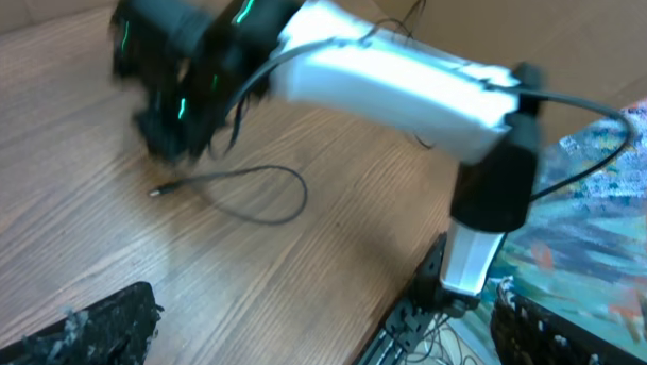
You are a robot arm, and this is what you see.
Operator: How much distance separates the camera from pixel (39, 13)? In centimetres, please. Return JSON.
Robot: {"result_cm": 55.2}
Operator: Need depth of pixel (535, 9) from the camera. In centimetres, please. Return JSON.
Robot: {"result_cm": 73.7}
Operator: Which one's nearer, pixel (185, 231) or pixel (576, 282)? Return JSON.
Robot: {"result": "pixel (185, 231)"}
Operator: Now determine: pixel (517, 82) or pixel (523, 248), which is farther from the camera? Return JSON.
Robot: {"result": "pixel (523, 248)"}
